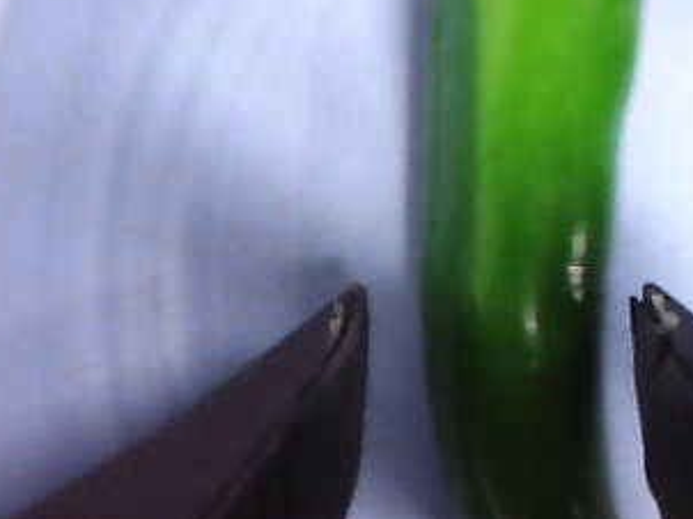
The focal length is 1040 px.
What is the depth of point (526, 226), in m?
0.142
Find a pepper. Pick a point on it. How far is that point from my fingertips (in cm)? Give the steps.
Where the fingertips would meet: at (503, 322), depth ≈ 13.3 cm
Pepper: at (547, 136), depth ≈ 14.3 cm
Ahead = object depth - fingertip depth = 14.3 - 13.3 = 1.0 cm
Right of the fingertips ≈ 0.6 cm
Down from the fingertips ≈ -2.3 cm
Total distance = √(ahead² + right² + down²) = √(1.0² + 0.6² + (-2.3)²) = 2.6 cm
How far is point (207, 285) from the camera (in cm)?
15.6
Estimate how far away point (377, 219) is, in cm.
17.0
